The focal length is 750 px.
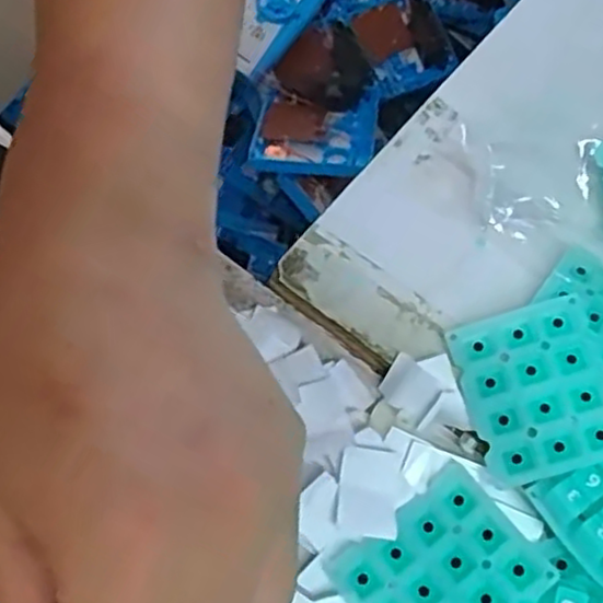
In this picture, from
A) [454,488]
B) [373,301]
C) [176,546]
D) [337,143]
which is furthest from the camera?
[337,143]

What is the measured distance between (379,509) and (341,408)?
4.0 cm

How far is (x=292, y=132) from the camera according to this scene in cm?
85.0

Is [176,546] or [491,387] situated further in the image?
[491,387]

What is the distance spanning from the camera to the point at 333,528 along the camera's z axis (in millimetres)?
260

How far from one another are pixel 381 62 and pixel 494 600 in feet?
2.67

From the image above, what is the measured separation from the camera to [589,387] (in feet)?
0.85

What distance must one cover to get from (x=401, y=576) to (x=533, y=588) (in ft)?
0.14

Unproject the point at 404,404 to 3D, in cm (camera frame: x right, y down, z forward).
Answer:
(3.8, 3.8, 27.7)

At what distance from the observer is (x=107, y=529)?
0.517 feet

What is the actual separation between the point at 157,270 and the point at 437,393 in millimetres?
124

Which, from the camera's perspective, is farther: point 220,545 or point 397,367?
point 397,367

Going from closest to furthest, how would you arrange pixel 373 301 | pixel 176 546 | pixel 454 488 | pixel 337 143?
pixel 176 546 < pixel 454 488 < pixel 373 301 < pixel 337 143

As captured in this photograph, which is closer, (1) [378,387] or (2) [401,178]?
(1) [378,387]

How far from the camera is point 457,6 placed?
3.439ft

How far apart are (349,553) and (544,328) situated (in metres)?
0.10

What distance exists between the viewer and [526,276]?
29.5 cm

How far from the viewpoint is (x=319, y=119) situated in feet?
2.80

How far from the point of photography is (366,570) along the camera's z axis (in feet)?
0.83

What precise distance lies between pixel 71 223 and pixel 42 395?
0.04m

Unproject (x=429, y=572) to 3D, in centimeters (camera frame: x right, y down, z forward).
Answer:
(4.3, 9.0, 24.8)

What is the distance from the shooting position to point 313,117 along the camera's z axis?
857 mm

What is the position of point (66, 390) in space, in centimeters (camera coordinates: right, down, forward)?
(-5.1, 1.9, 16.6)
